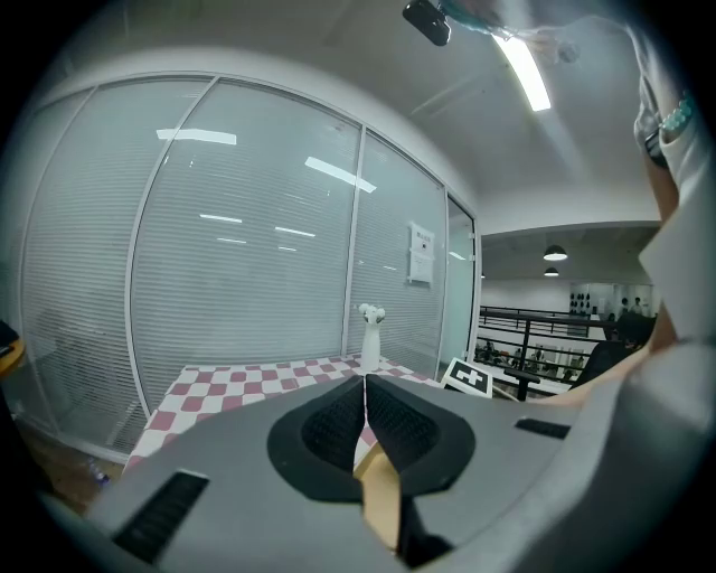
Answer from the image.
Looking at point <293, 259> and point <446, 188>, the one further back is point <446, 188>.
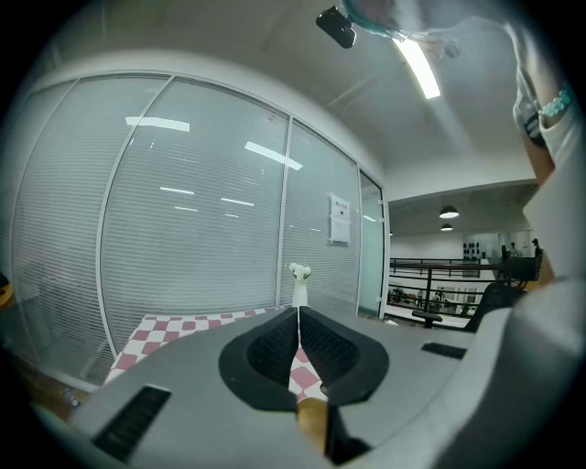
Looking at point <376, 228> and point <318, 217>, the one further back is point <376, 228>.
